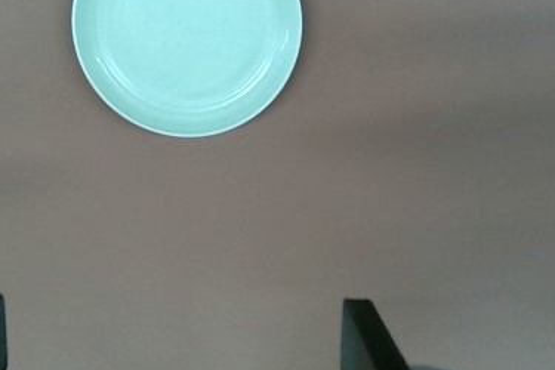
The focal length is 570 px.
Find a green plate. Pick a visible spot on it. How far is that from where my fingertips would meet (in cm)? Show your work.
Where the fingertips would meet: pixel (179, 311), depth: about 16.4 cm
Green plate: pixel (185, 22), depth: about 51.3 cm
Ahead = object depth - fingertip depth = 51.3 - 16.4 = 34.9 cm
Right of the fingertips: about -1.7 cm
Down from the fingertips: about -13.1 cm
Distance = sqrt(ahead^2 + right^2 + down^2) = sqrt(34.9^2 + (-1.7)^2 + (-13.1)^2) = 37.3 cm
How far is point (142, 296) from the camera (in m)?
0.60
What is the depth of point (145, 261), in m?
0.59
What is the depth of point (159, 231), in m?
0.58
